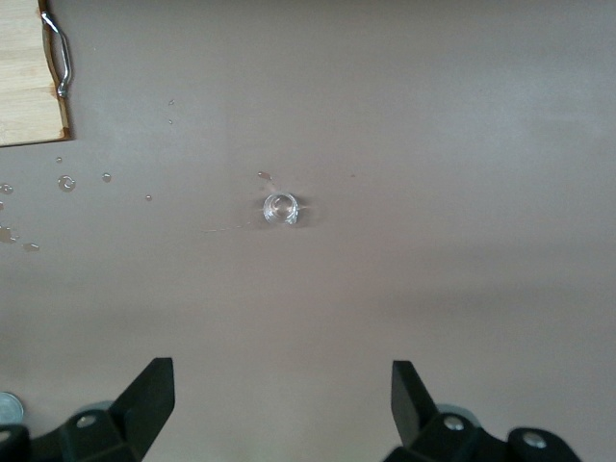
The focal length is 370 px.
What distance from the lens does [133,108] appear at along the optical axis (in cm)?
56.1

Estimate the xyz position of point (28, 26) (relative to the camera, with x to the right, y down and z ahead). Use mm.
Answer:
(-402, -294, 528)

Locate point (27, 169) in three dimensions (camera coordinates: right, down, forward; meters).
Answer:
(-0.442, -0.098, 0.576)

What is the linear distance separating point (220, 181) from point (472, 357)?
0.504 meters

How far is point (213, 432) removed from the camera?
64.8 cm

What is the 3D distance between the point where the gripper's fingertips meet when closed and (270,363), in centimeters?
49.3

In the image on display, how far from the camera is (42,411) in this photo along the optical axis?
644 mm

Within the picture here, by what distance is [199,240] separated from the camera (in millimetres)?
593

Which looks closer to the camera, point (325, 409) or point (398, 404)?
point (398, 404)

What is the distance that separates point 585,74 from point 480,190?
224 mm

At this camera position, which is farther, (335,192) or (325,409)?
(325,409)

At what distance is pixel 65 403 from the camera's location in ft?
2.105

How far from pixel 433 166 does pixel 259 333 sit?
0.387m

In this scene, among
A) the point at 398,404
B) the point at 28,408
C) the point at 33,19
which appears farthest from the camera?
the point at 28,408

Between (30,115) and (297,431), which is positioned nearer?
(30,115)

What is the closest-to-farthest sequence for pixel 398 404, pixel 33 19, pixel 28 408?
pixel 398 404
pixel 33 19
pixel 28 408

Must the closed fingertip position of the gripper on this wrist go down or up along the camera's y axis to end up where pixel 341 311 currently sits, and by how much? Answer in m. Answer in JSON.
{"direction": "down", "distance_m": 0.069}

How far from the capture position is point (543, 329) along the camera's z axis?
0.612 meters

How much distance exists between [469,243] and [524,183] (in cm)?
12.5

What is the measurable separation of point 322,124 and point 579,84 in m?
0.388

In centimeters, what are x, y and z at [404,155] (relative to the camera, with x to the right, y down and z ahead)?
(14.4, -11.8, 56.9)

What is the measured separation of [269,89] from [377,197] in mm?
232

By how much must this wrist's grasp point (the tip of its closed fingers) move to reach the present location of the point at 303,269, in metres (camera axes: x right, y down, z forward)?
(0.000, 0.000, 0.436)

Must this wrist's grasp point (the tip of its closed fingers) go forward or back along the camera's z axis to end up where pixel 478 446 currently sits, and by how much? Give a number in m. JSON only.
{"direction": "back", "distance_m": 0.065}

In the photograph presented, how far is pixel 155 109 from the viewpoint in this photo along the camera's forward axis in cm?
56.1

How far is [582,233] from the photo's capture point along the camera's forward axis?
58.7cm

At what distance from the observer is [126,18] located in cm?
54.1
